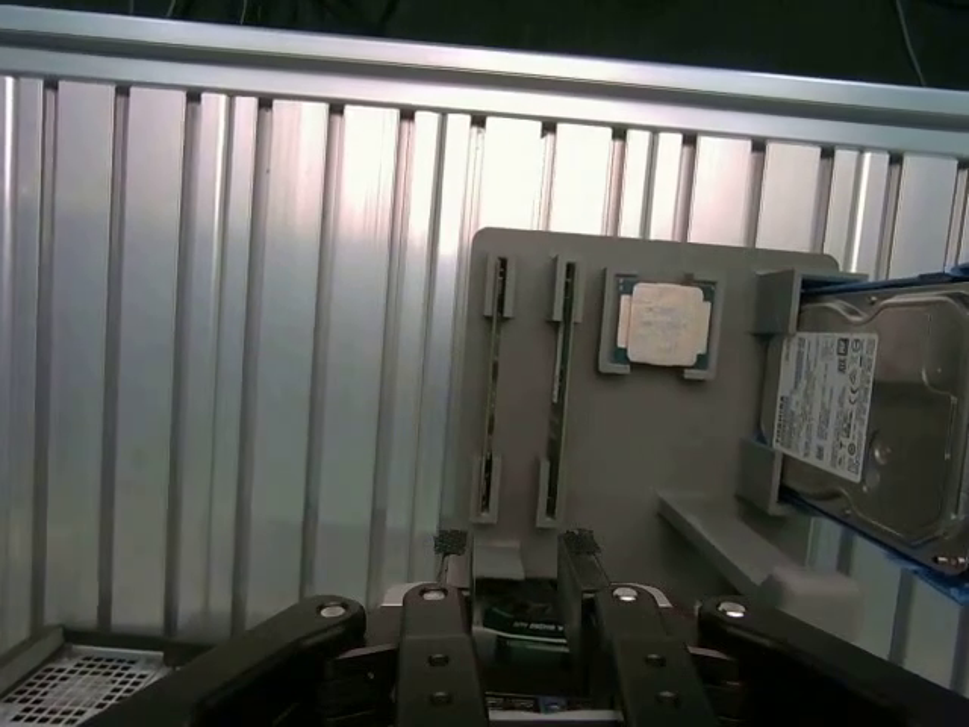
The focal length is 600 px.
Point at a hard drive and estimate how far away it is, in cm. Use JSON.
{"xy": [863, 411], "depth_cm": 24.3}
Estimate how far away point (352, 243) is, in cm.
33.7
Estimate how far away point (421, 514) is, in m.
0.34
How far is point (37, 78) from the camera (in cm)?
33.1
